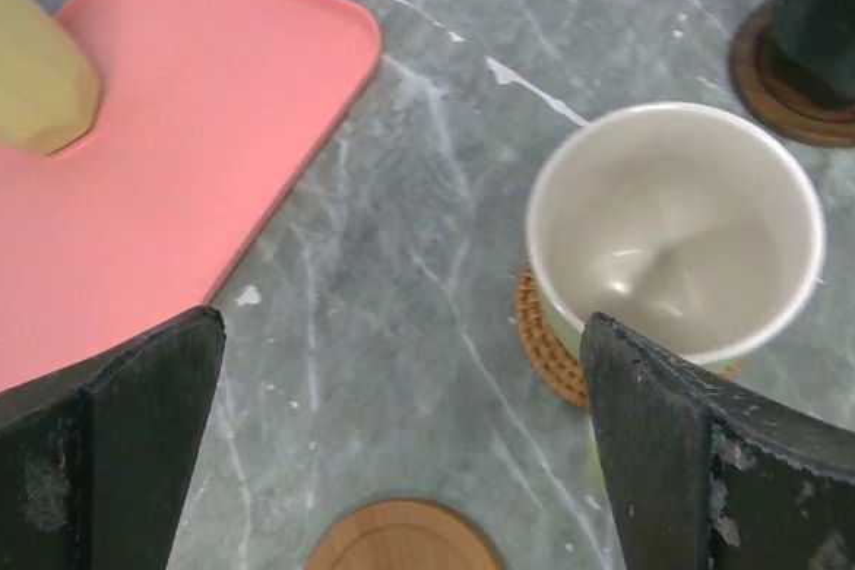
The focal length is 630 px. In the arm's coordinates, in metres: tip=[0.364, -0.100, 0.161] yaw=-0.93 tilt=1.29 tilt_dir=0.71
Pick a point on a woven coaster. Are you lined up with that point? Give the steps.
Woven coaster: at (564, 380)
Where the gripper would land if lowered straight down: (484, 409)
Gap right in the image ~ 0.036 m
Gap up in the image ~ 0.011 m
Image right, in the arm's axes = (cos(yaw), sin(yaw)) = (cos(-0.93), sin(-0.93)) = (0.598, -0.802)
Image up, in the arm's axes = (-sin(yaw), cos(yaw)) = (0.802, 0.598)
Move = gap right * image right + gap up * image up = 0.036 * (0.598, -0.802) + 0.011 * (0.802, 0.598) = (0.030, -0.022) m
New position = tip + move = (0.364, -0.100) + (0.030, -0.022) = (0.394, -0.122) m
Distance to move = sqrt(0.030**2 + (-0.022)**2) = 0.037 m
Lined up (within 0.02 m)? 0.037 >= 0.02, so no
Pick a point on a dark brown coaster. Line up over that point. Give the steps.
Dark brown coaster: at (405, 548)
Where the gripper would land if lowered straight down: (484, 409)
Gap right in the image ~ -0.034 m
Gap up in the image ~ -0.057 m
Image right, in the arm's axes = (cos(yaw), sin(yaw)) = (cos(-0.93), sin(-0.93)) = (0.598, -0.802)
Image up, in the arm's axes = (-sin(yaw), cos(yaw)) = (0.802, 0.598)
Move = gap right * image right + gap up * image up = -0.034 * (0.598, -0.802) + (-0.057) * (0.802, 0.598) = (-0.066, -0.007) m
New position = tip + move = (0.364, -0.100) + (-0.066, -0.007) = (0.298, -0.107) m
Distance to move = sqrt((-0.066)**2 + (-0.007)**2) = 0.066 m
Lined up before moving (within 0.02 m)? 0.066 >= 0.02, so no
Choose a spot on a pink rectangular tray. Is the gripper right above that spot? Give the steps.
Pink rectangular tray: at (35, 256)
Where the gripper would land if lowered straight down: (484, 409)
Gap right in the image ~ -0.253 m
Gap up in the image ~ 0.088 m
Image right, in the arm's axes = (cos(yaw), sin(yaw)) = (cos(-0.93), sin(-0.93)) = (0.598, -0.802)
Image up, in the arm's axes = (-sin(yaw), cos(yaw)) = (0.802, 0.598)
Move = gap right * image right + gap up * image up = -0.253 * (0.598, -0.802) + 0.088 * (0.802, 0.598) = (-0.081, 0.256) m
New position = tip + move = (0.364, -0.100) + (-0.081, 0.256) = (0.283, 0.156) m
Distance to move = sqrt((-0.081)**2 + 0.256**2) = 0.269 m
Lined up (within 0.02 m)? 0.269 >= 0.02, so no
